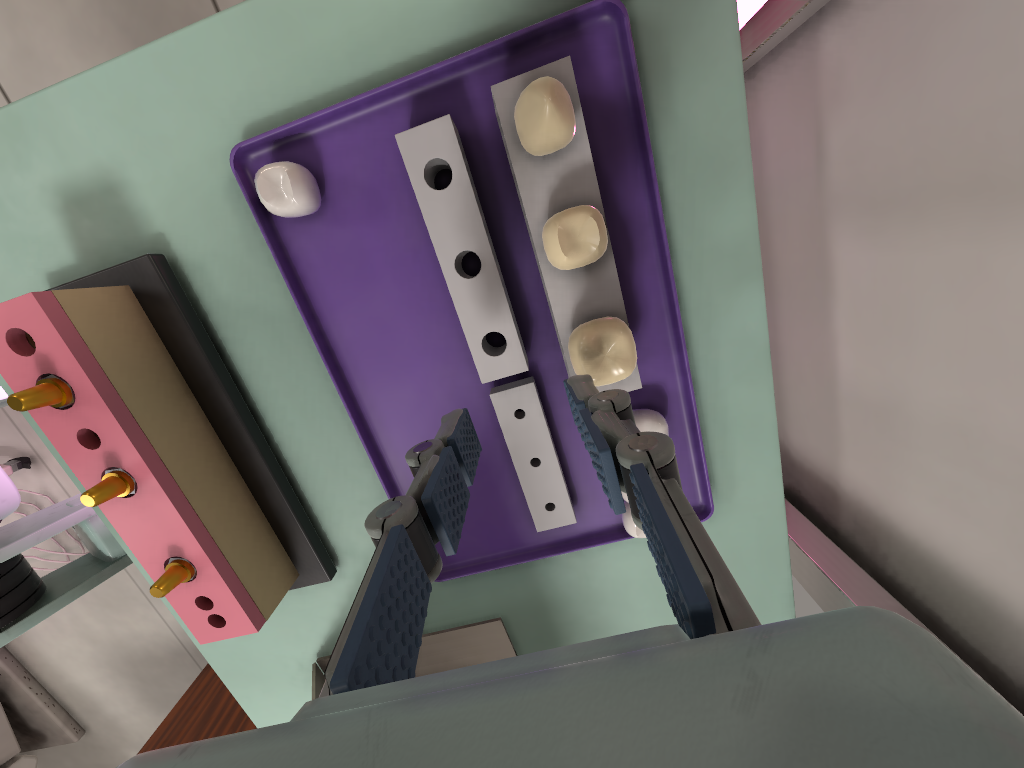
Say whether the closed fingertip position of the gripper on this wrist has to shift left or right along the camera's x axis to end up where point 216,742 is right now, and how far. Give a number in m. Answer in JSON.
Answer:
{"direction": "left", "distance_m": 0.039}

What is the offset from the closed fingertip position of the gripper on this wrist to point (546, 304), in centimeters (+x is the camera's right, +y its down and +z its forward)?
(1.9, -7.6, 8.7)

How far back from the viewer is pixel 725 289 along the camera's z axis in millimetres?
253

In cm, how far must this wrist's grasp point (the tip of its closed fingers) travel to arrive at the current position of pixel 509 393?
9.4

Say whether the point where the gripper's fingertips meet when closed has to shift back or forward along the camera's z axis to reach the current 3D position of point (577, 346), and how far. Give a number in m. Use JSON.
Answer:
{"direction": "forward", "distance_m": 0.032}

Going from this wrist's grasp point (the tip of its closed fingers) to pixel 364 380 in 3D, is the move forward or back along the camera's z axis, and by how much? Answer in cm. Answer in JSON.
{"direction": "forward", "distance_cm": 10.7}

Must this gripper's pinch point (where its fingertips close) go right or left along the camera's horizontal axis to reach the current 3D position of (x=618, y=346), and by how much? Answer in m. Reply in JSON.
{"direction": "right", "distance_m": 0.052}

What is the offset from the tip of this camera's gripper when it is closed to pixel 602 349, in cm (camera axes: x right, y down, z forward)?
(4.4, -4.1, 3.3)

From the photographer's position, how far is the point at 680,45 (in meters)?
0.213

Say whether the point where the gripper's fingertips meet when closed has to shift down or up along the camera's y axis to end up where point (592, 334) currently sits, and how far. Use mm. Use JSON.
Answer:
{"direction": "up", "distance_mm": 48}

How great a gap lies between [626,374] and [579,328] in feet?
0.116

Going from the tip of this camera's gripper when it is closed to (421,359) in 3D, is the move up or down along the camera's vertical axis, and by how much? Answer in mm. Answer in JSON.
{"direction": "up", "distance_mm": 40}

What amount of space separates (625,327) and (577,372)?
3.5 cm

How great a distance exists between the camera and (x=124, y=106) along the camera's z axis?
9.04 inches

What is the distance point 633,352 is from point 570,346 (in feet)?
0.110

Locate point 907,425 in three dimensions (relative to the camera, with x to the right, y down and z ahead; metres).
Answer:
(0.269, 0.028, 0.258)

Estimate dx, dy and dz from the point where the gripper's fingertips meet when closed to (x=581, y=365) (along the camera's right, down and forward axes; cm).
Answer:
(3.3, -3.2, 3.6)

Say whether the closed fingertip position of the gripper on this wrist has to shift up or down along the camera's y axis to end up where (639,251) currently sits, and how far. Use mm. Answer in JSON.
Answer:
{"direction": "up", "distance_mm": 107}

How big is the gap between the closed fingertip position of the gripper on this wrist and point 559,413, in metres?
0.115

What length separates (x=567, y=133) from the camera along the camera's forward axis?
17.2 cm
